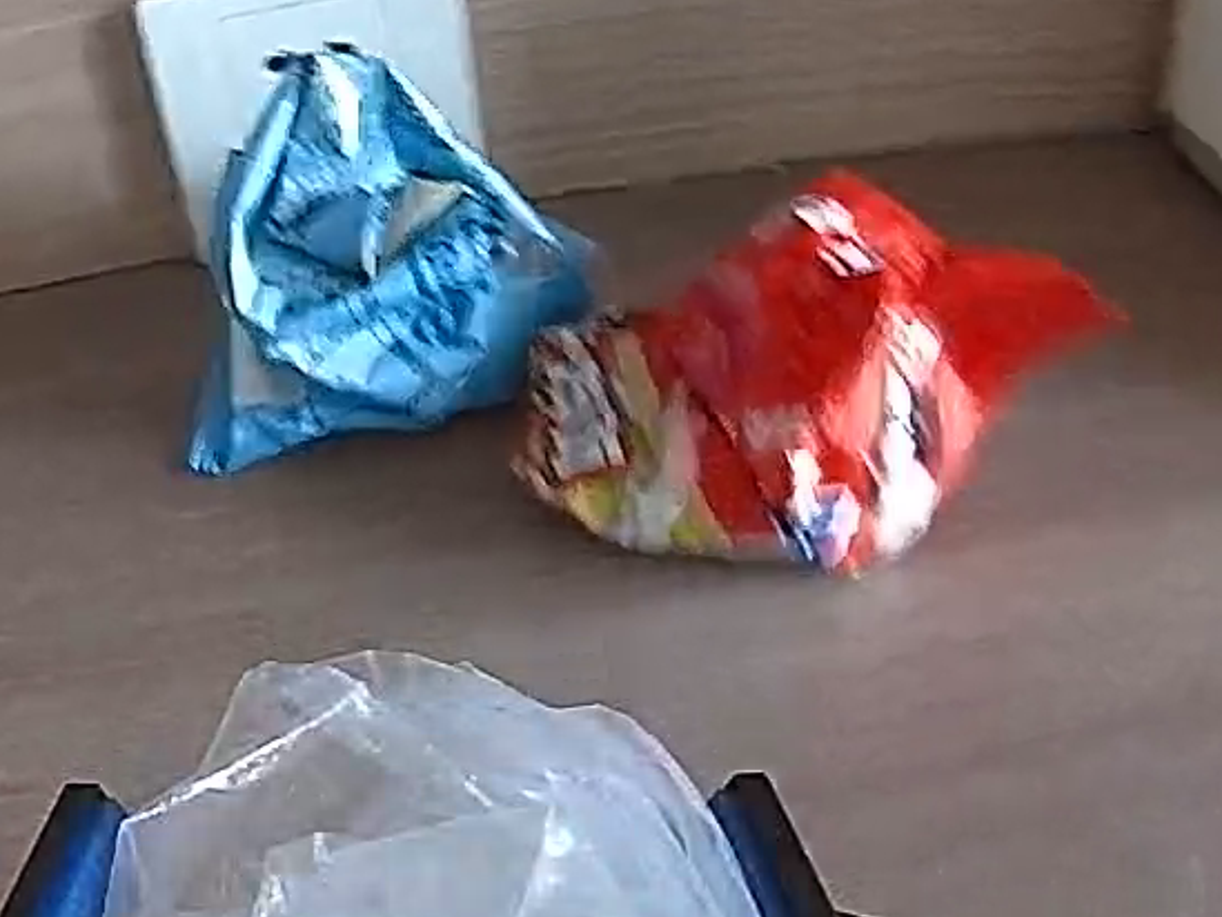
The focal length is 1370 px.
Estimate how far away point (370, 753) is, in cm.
11.1
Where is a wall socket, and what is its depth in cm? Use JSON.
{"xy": [401, 5], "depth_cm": 34.4}
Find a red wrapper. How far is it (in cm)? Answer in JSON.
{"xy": [811, 397], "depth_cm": 24.1}
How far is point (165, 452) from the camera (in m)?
0.328
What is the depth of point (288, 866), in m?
0.099
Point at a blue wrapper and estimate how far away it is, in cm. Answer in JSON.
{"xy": [390, 286], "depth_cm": 27.8}
